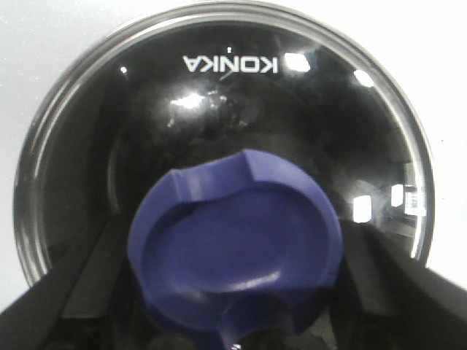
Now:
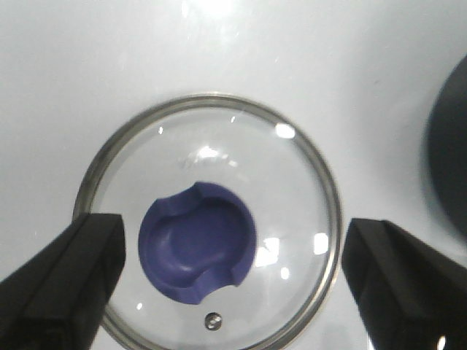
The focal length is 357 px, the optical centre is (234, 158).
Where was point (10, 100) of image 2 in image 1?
out of view
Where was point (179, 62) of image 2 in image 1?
out of view
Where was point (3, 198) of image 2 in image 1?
out of view
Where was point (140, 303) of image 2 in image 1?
out of view
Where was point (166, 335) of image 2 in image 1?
out of view
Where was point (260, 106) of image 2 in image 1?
out of view
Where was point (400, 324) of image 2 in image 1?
on the gripper
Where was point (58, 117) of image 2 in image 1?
out of view
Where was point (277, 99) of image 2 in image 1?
out of view
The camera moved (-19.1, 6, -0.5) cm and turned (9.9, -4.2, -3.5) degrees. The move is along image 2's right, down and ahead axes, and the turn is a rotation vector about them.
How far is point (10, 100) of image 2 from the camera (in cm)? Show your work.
Match in image 1: out of view, so can't triangulate
Depth by eye: about 25.2 cm
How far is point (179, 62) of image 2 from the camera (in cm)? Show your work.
Match in image 1: out of view, so can't triangulate
Depth by eye: about 25.0 cm
